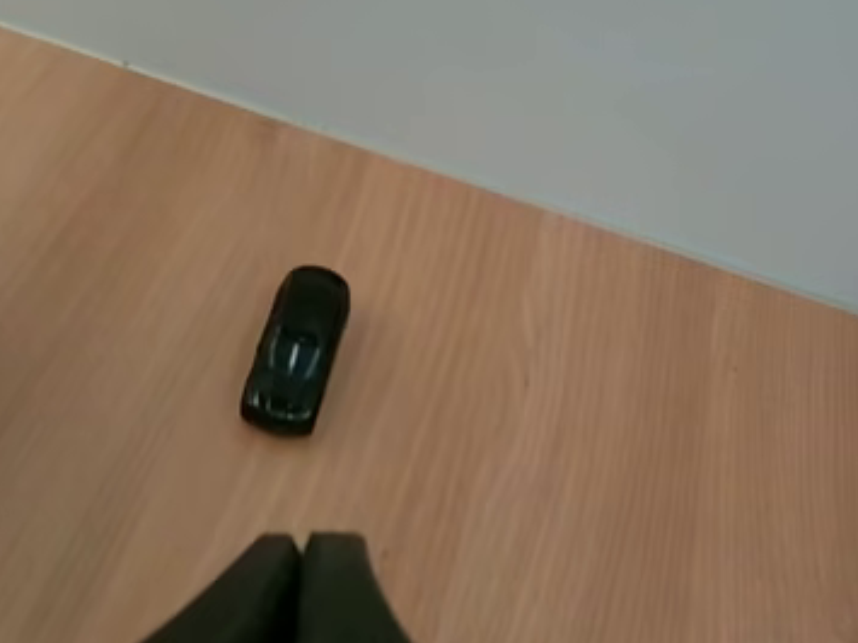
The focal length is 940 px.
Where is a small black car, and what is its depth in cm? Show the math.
Pixel: (303, 332)
Opposite edges: (259, 338), (333, 361)
Size in pixels = √((333 - 259)² + (361 - 338)²) = 77 px
True size ≈ 2.8 cm
Distance = focal length × true size / size in pixels = 940 × 2.8 / 77 = 34.2 cm
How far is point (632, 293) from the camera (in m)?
0.408
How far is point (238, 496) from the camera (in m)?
0.315
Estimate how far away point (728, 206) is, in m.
0.407
